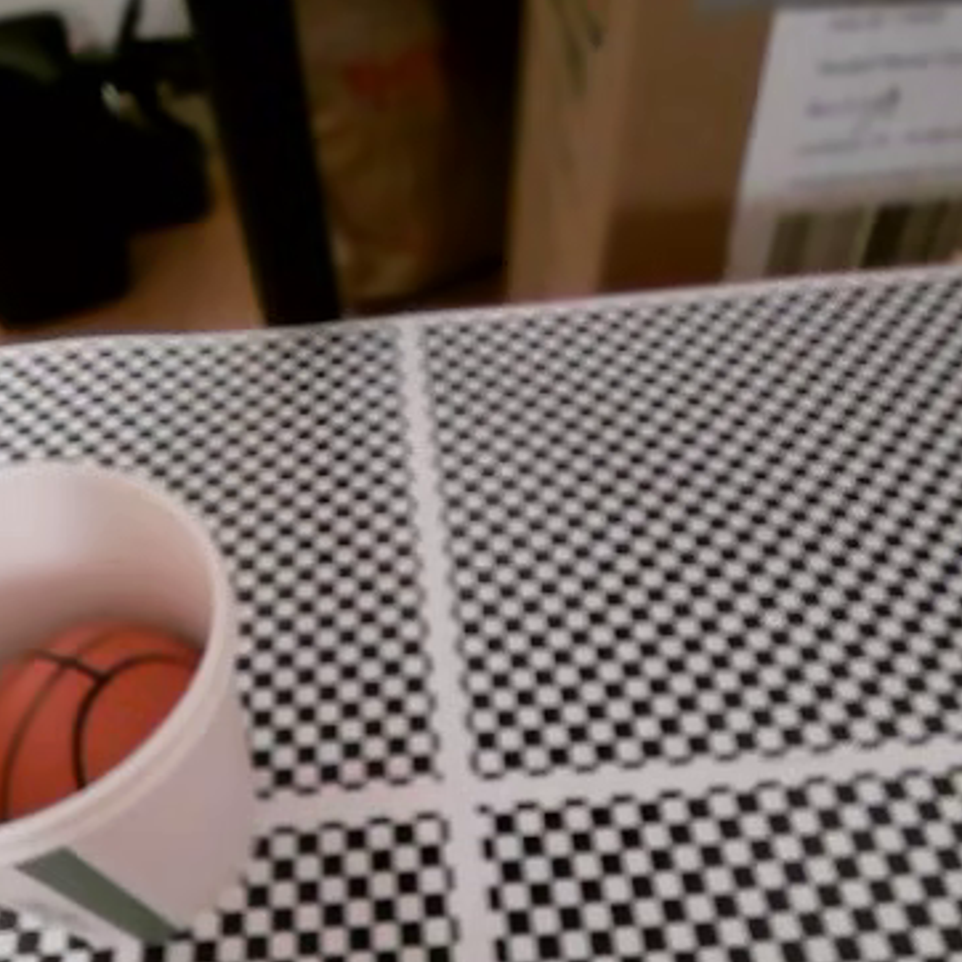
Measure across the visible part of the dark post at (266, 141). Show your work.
Physical span ≈ 3.1 cm
Opposite edges: (224, 152), (309, 131)
Apparent span = √((309 - 224)² + (152 - 131)²) = 88 px
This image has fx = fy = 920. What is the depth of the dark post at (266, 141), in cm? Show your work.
Distance from the camera = focal length × physical span / apparent span = 920 × 3.1 / 88 = 32.4 cm
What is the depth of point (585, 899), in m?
0.244
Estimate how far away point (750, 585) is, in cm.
29.6
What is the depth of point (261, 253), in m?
0.356
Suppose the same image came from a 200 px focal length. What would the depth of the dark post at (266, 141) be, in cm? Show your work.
Distance from the camera = focal length × physical span / apparent span = 200 × 3.1 / 88 = 7.0 cm
